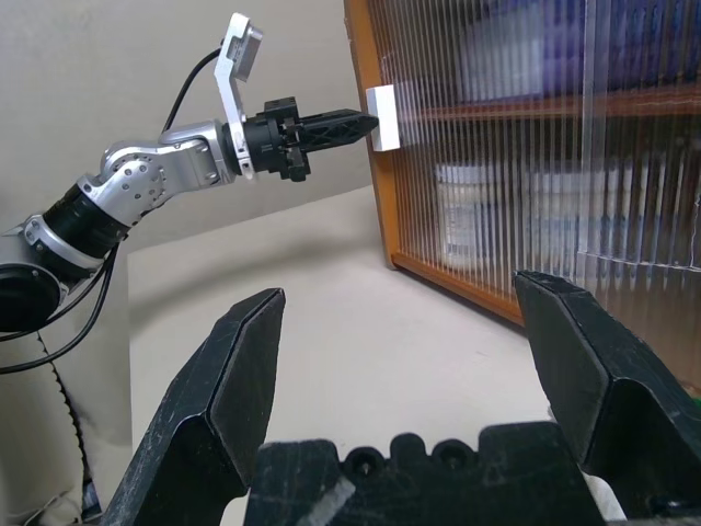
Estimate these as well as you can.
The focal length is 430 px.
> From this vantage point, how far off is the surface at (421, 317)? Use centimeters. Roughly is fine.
about 36 cm
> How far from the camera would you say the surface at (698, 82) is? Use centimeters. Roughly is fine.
about 19 cm
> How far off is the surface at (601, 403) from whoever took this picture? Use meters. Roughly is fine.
about 0.07 m
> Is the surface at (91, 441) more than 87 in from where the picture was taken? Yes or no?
no
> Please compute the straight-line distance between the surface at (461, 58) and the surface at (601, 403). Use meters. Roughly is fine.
about 0.30 m
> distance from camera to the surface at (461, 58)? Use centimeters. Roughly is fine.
about 31 cm
